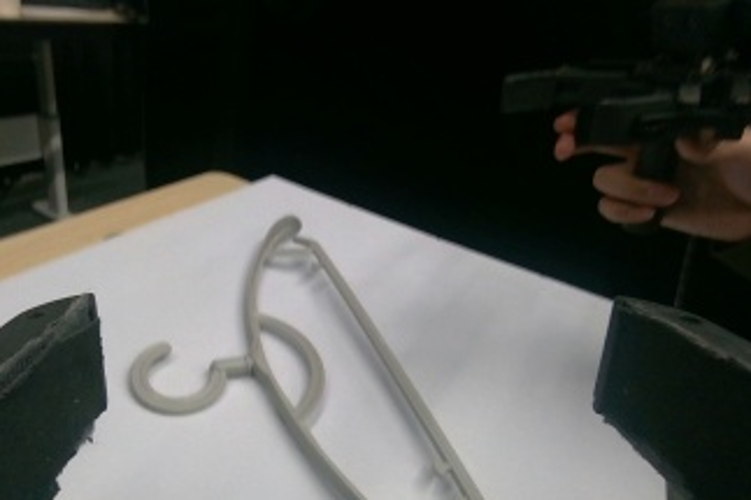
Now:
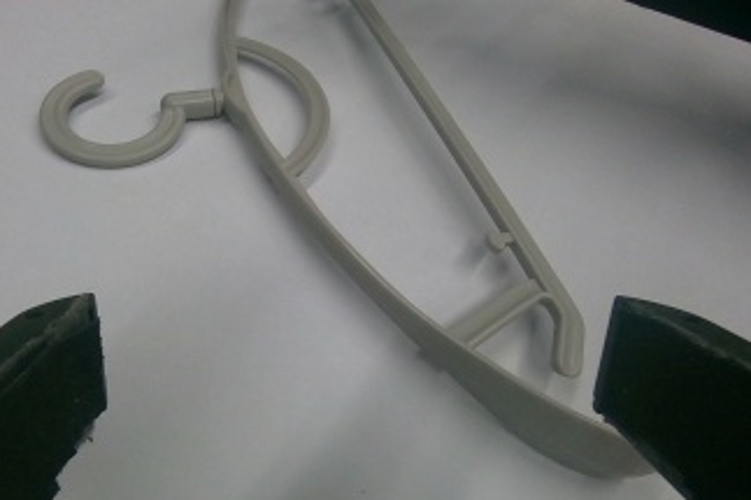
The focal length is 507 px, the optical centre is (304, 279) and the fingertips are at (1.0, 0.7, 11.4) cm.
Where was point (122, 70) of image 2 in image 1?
[183, 341]
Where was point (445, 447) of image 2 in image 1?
out of view
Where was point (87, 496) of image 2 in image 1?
out of view
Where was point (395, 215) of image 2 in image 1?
[371, 449]
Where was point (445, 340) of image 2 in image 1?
out of view
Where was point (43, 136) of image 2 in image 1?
[131, 390]
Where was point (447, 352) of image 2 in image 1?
out of view
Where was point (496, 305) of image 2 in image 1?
out of view
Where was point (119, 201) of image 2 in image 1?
[183, 440]
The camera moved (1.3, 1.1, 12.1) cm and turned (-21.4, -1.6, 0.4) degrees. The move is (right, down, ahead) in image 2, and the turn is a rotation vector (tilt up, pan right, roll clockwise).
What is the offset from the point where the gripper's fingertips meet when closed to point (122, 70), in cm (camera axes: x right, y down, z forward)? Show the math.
In image 1: (183, 341)
Lens distortion: small
With the camera's turn undone = (183, 341) rotated by (21.4, 1.6, -0.4) degrees = (195, 150)
Shift in y = 150 - 70 = 80 px
Pixels from centre = 150 - 279 = -129 px
Depth = (focal length * move down - pixels from centre * move ahead) / shift = (507 * 1.1 - (-129) * 12.1) / 80 = (557.7 - (-1560.9)) / 80 = 2118.6 / 80 = 26.5 cm
Right of the camera = (x - centre x) * depth / focal length = (122 - 304) * 26.5 / 507 = -9.5 cm
Down from the camera = (y - centre y) * depth / focal length = (70 - 279) * 26.5 / 507 = -10.9 cm
From the fingertips = (right, down, depth) - fingertips = (-9.5, -10.9, 26.5) - (1.0, 0.7, 11.4) = (-10.5, -11.6, 15.1) cm
If I closed now, would that point be between the fingertips? no
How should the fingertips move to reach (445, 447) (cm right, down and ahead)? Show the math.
In image 1: out of view, so can't triangulate
Estimated depth: about 16.9 cm
Right of the camera = (x - centre x) * depth / focal length = (445 - 304) * 16.9 / 507 = 4.7 cm
Down from the camera = (y - centre y) * depth / focal length = (447 - 279) * 16.9 / 507 = 5.6 cm
From the fingertips = (right, down, depth) - fingertips = (4.7, 5.6, 16.9) - (1.0, 0.7, 11.4) = (3.7, 4.9, 5.5) cm
If I closed now, would that point be between the fingertips? no
